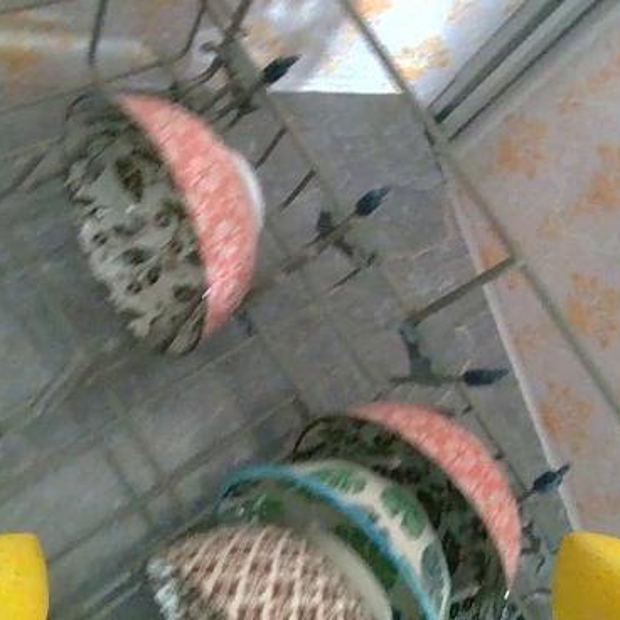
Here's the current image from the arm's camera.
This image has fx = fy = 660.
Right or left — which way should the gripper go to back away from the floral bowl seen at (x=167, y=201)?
Right.
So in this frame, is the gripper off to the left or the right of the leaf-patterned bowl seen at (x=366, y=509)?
Left.
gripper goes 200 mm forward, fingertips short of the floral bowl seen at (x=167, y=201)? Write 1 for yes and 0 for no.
1
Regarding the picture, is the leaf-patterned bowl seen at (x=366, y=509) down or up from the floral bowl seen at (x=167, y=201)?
Down.
